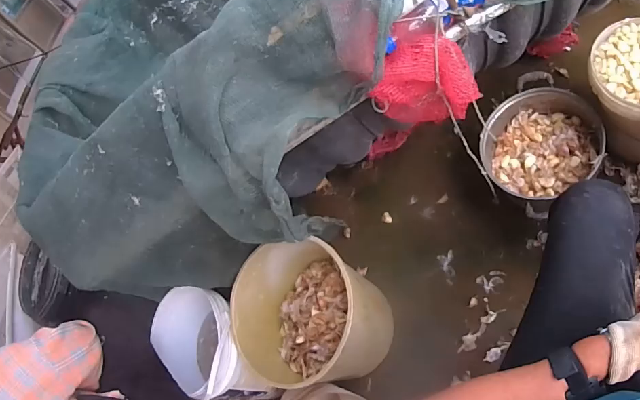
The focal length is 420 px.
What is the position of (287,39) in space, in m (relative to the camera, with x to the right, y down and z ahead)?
(-0.050, -0.213, 0.535)

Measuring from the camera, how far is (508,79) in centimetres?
101.2

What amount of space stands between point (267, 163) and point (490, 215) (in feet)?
2.110

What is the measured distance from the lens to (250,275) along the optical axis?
0.950m

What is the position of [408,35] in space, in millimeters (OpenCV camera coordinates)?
(120, -233, 549)

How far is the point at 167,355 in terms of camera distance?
96.1cm

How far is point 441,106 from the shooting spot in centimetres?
58.0

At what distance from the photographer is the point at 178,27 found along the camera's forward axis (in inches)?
58.41

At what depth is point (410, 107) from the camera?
0.595 m

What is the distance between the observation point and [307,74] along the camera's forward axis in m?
0.571

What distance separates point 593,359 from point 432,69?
0.413m

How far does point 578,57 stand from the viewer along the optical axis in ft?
3.135

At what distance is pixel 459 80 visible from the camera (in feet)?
1.753

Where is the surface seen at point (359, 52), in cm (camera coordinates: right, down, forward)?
(4.5, -18.3, 49.4)

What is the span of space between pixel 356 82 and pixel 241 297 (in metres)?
0.584

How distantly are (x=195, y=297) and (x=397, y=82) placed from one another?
0.870 meters

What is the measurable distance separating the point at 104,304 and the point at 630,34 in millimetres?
1350
